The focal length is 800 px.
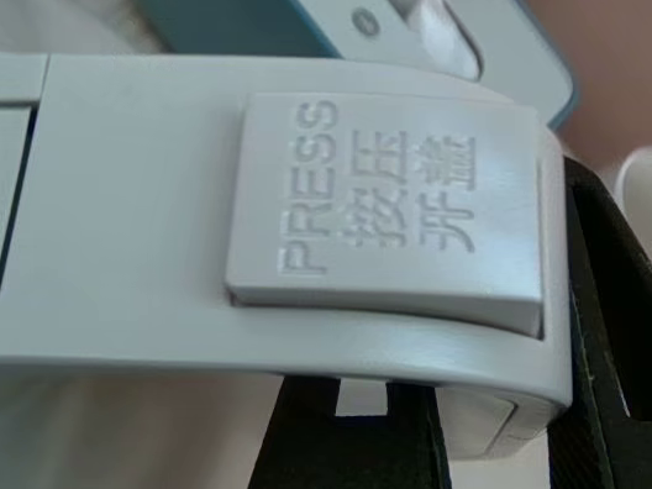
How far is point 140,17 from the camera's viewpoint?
0.359 m

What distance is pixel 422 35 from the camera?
0.307 meters

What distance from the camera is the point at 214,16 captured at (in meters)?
0.319

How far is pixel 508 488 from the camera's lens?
1.268ft

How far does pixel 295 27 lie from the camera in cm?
29.2

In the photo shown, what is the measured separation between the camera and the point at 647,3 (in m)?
0.414
